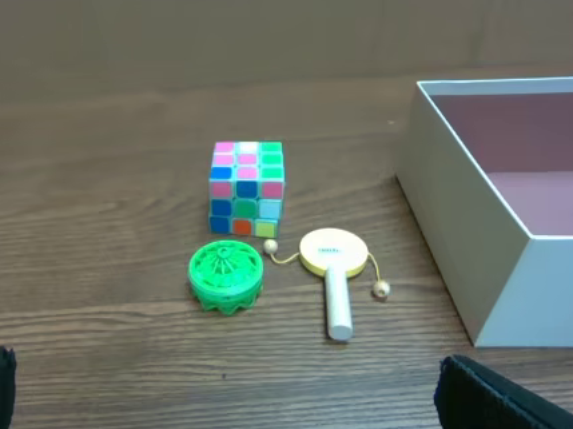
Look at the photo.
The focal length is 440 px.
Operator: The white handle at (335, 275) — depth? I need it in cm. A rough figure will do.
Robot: 30
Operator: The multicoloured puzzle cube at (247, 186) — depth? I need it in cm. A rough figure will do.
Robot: 33
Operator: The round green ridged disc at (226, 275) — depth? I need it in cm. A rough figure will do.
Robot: 30
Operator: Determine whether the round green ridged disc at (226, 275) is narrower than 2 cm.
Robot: nope
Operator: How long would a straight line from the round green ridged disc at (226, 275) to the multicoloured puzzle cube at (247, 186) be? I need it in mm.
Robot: 72
